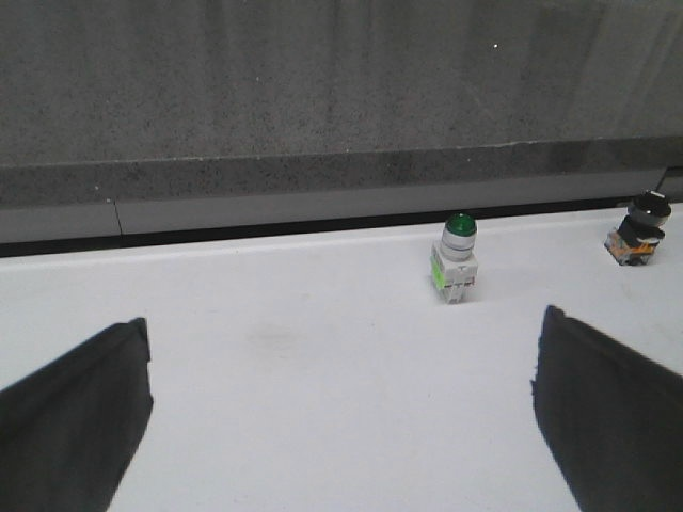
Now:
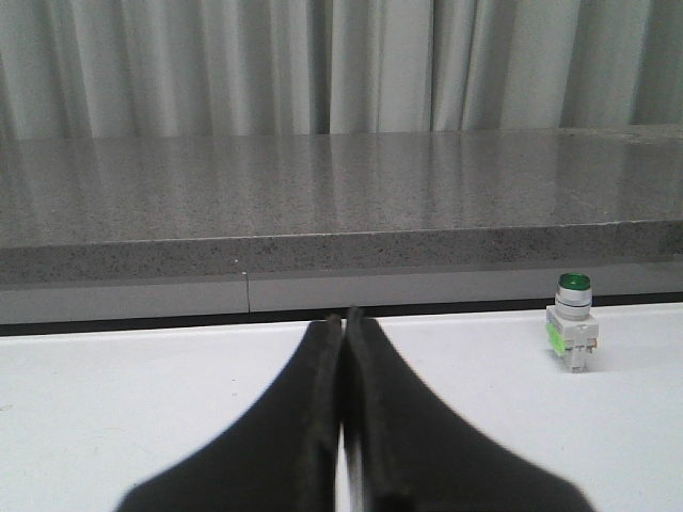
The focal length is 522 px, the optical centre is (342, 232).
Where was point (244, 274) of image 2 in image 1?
[109, 201]
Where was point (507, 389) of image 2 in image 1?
[387, 327]
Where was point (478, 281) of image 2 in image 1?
[371, 198]
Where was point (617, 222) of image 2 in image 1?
[513, 143]
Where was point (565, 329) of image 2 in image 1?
[446, 269]
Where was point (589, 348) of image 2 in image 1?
[467, 284]
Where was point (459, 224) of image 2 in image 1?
[354, 144]
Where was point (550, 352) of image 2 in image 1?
[432, 280]
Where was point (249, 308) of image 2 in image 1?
[121, 231]
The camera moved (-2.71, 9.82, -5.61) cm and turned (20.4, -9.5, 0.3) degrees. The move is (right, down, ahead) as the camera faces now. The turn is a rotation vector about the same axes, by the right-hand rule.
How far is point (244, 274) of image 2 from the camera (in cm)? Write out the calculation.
Match in image 1: (109, 201)
Lens distortion: small
Corrected for the turn = (109, 201) rotated by (-20.4, 9.5, -0.3) degrees = (200, 389)
Parallax in y = 389 − 274 = 115 px
Pixels from centre = 389 − 232 = 157 px
Depth = (focal length × move down − pixels from centre × move ahead) / parallax = (522 × 9.82 − 157 × (-5.61)) / 115 = (5126.04 − (-880.77)) / 115 = 6006.81 / 115 = 52.2 cm
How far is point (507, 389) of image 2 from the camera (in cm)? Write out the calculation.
Match in image 1: (387, 327)
Lens distortion: small
Corrected for the turn = (387, 327) rotated by (-20.4, 9.5, -0.3) degrees = (492, 549)
Parallax in y = 549 − 389 = 160 px
Pixels from centre = 549 − 232 = 317 px
Depth = (focal length × move down − pixels from centre × move ahead) / parallax = (522 × 9.82 − 317 × (-5.61)) / 160 = (5126.04 − (-1778.37)) / 160 = 6904.41 / 160 = 43.2 cm
